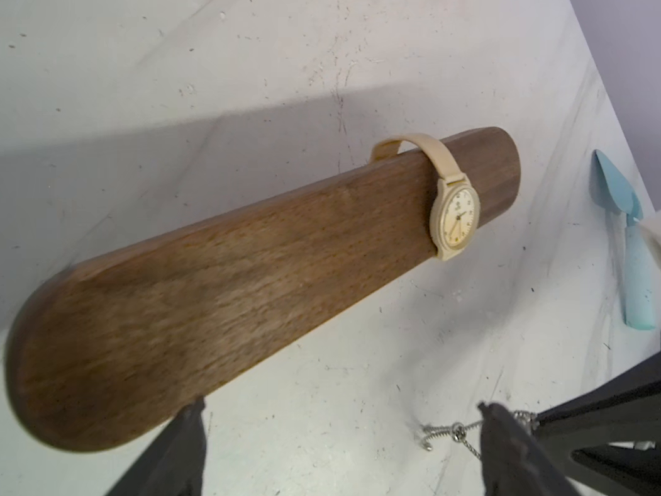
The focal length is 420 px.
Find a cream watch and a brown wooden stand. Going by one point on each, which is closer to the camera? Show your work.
Cream watch: at (456, 204), depth ≈ 20.4 cm
Brown wooden stand: at (155, 320), depth ≈ 12.5 cm
Depths: 12.5 < 20.4
Answer: brown wooden stand
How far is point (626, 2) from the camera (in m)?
0.605
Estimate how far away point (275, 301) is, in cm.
15.1
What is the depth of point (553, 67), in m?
0.513
